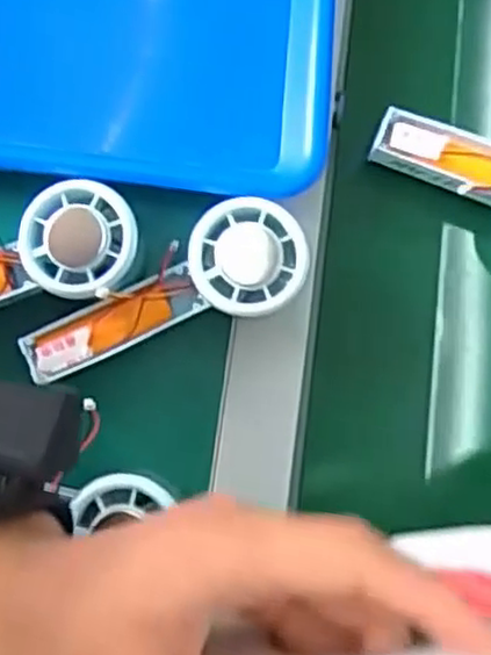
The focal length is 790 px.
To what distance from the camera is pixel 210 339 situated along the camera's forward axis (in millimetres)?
435

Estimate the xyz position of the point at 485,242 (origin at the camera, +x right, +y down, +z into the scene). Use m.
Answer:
(0.148, -0.056, 0.509)

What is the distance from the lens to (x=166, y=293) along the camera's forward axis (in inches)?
15.73

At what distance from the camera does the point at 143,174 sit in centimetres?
40.6

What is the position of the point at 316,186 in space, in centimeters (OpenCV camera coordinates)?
(3.6, -7.5, 41.1)

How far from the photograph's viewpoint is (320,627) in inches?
10.20

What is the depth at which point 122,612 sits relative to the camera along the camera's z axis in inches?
8.92

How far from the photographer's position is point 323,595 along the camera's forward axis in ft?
0.786

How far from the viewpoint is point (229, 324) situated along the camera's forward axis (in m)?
0.431

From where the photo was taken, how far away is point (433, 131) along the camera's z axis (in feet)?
1.428

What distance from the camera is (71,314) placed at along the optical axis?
15.88 inches
